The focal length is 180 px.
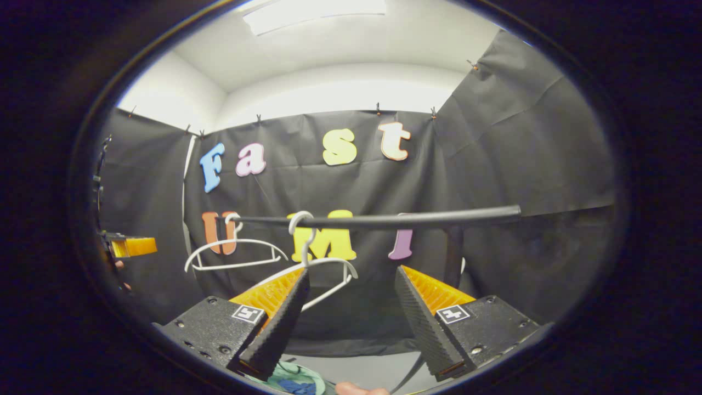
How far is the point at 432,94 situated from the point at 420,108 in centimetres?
35.2

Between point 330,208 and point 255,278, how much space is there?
0.65m

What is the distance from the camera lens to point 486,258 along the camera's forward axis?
567 millimetres

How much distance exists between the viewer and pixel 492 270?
1.669 feet

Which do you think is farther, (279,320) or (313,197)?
(313,197)

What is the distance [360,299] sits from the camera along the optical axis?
0.88 m

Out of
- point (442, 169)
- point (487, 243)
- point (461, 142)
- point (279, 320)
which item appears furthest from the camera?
point (442, 169)

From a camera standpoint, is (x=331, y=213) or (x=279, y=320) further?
(x=331, y=213)

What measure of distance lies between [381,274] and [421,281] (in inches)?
34.04

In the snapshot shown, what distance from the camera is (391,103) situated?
1.06 metres

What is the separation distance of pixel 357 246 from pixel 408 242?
0.27m

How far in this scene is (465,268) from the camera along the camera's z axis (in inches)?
29.18

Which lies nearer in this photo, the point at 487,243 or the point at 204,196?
the point at 487,243

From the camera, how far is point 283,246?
2.804ft

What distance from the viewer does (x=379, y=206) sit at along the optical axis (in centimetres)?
89.3

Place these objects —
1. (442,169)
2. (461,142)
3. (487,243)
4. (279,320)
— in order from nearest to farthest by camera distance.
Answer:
(279,320) < (487,243) < (461,142) < (442,169)

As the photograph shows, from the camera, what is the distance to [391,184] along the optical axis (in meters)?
0.90

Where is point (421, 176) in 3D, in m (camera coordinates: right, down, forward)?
(0.379, -0.157, 0.896)

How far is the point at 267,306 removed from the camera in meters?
0.08

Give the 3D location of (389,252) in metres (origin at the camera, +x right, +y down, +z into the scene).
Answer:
(0.198, 0.300, 0.874)

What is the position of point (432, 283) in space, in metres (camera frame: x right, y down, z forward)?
(0.058, 0.067, 0.104)

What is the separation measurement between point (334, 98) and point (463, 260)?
1427mm

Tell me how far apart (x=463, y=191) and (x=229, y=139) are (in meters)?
1.40
